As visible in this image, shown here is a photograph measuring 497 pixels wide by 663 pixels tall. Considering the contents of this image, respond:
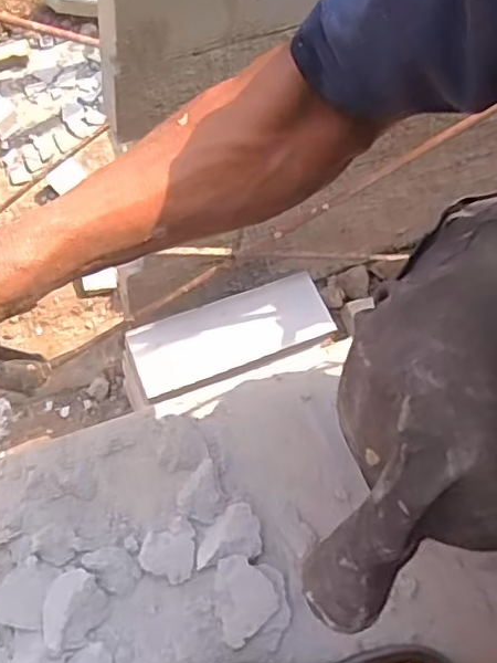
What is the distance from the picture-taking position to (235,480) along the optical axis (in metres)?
0.535

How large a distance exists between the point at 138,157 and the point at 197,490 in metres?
0.307

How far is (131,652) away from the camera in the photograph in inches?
19.35

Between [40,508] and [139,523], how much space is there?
7.9cm

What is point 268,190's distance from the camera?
332 millimetres

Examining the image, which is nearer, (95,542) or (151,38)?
(95,542)

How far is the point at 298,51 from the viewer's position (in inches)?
12.15

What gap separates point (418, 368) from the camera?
0.756 ft

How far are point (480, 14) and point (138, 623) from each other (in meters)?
0.455

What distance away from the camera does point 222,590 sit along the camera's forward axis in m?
0.502

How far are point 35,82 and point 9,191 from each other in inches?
18.06

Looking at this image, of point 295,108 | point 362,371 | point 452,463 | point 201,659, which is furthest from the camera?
point 201,659

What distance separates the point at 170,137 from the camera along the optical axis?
0.305m

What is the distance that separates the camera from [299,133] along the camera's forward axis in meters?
0.321

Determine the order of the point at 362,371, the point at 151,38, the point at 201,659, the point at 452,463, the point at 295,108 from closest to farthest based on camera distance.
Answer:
the point at 452,463
the point at 362,371
the point at 295,108
the point at 201,659
the point at 151,38

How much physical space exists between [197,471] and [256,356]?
1164mm

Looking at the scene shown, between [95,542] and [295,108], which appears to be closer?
[295,108]

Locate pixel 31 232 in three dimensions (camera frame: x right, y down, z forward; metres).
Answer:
(-0.098, -0.044, 0.266)

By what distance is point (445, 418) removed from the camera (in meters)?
0.222

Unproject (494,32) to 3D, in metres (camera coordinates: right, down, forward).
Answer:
(0.094, -0.116, 0.240)

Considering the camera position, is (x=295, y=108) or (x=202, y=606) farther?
(x=202, y=606)

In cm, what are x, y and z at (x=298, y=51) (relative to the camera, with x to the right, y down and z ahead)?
(2.7, -14.5, 30.9)
